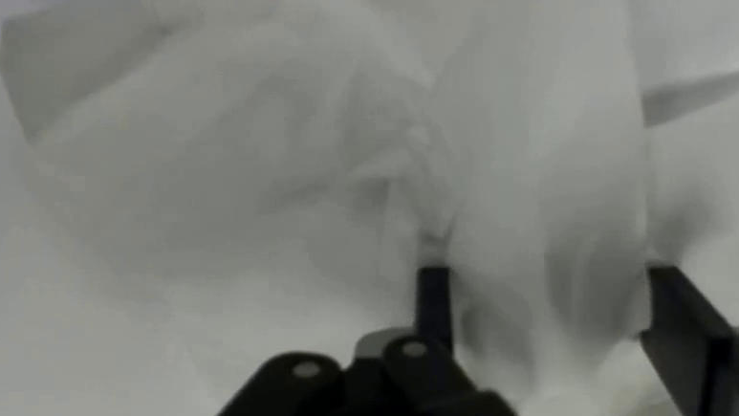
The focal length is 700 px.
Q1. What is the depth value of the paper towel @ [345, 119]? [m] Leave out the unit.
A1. 0.157

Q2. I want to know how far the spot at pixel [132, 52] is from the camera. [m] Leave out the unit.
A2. 0.154

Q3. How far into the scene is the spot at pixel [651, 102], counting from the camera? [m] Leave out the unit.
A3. 0.149

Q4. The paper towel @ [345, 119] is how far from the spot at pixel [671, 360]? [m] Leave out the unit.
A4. 0.089

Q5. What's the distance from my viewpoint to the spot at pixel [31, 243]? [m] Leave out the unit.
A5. 0.171

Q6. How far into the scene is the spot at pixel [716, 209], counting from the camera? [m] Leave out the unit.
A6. 0.155

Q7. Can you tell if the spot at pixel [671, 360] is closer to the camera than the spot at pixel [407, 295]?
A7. Yes.

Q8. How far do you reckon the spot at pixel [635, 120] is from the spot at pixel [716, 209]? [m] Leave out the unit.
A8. 0.030

